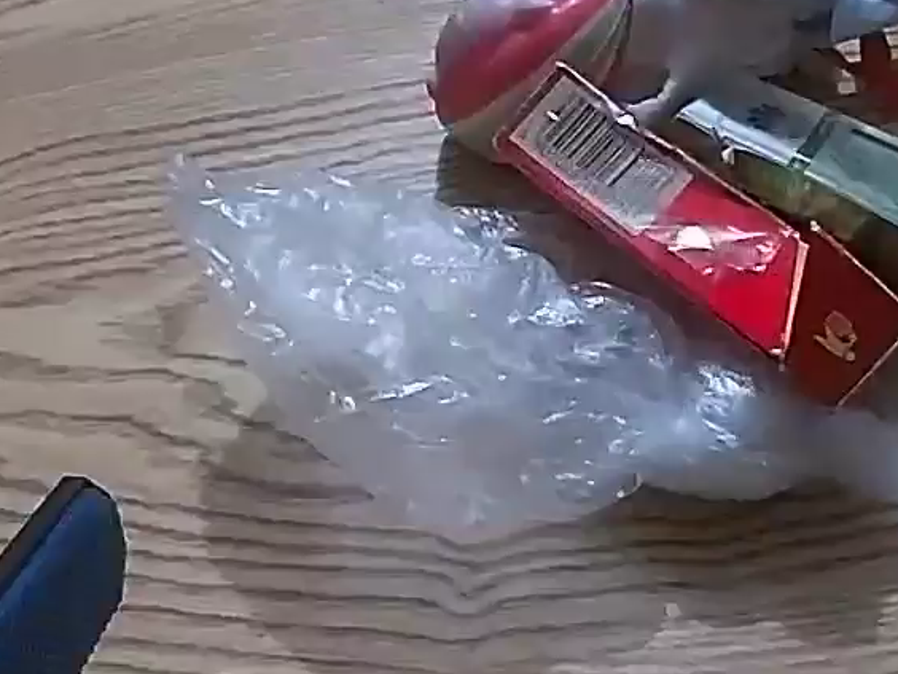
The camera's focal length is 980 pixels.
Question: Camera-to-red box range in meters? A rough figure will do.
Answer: approximately 0.17 m

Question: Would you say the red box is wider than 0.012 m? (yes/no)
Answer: yes

